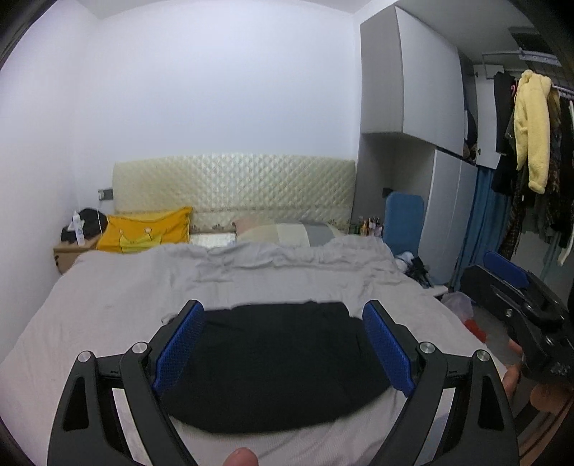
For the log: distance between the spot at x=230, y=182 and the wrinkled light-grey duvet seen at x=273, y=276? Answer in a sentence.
A straight line from the spot at x=230, y=182 to the wrinkled light-grey duvet seen at x=273, y=276 would be 0.76 m long.
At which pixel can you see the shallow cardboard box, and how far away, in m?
I can't tell, because I don't see any shallow cardboard box.
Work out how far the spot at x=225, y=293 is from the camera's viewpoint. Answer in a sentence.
Seen from the camera, the spot at x=225, y=293 lies at a depth of 0.82 m.
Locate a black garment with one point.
x=276, y=362
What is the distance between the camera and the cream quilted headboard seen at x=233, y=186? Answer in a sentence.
The depth at the cream quilted headboard seen at x=233, y=186 is 1.40 m.
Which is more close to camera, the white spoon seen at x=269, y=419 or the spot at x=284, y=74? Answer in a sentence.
I'd need a view that shows the white spoon, and this one doesn't.
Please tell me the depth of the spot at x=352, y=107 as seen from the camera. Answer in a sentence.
The camera is separated from the spot at x=352, y=107 by 1.44 m.
